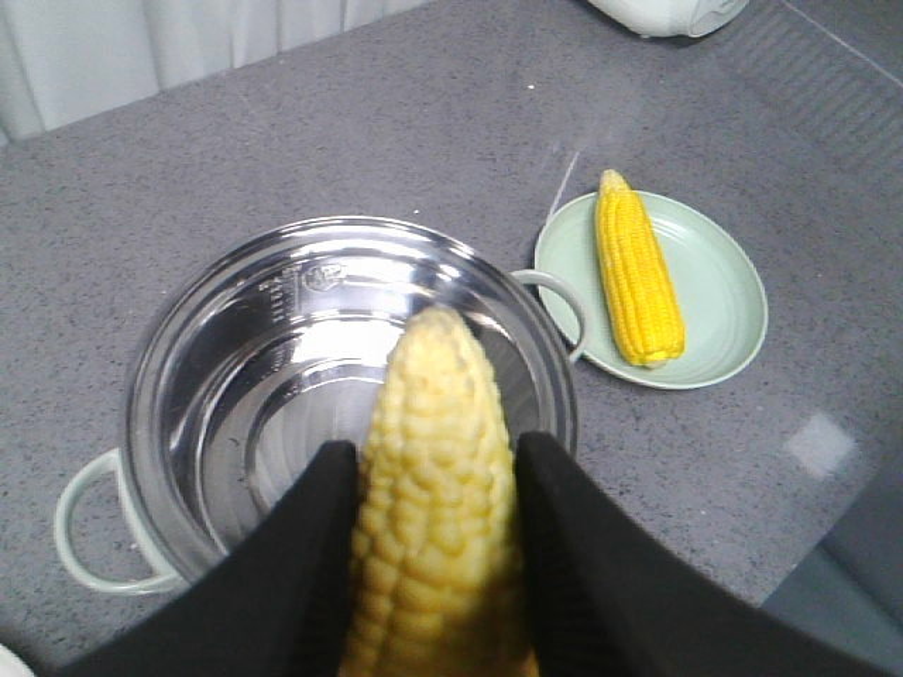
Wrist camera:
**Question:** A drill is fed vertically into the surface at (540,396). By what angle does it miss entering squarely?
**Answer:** 56°

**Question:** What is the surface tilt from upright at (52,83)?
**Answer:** 1°

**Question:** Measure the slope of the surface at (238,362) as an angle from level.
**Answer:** 73°

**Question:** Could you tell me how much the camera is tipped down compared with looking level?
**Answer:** 58°

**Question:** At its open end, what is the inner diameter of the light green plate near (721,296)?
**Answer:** 0.185 metres

